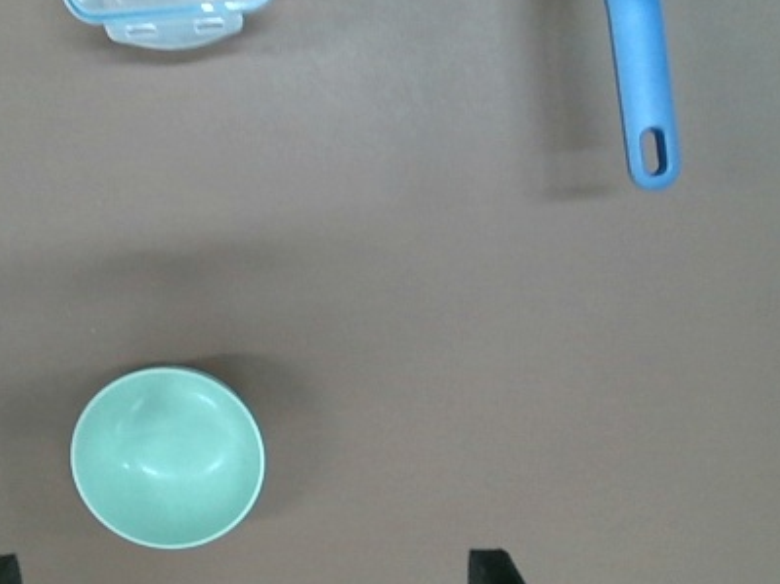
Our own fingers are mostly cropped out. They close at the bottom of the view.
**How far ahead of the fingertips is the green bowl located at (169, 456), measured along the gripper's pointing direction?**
approximately 403 millimetres

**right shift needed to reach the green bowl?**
no

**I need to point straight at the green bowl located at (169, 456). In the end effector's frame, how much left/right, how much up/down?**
left by 82 millimetres, down by 114 millimetres

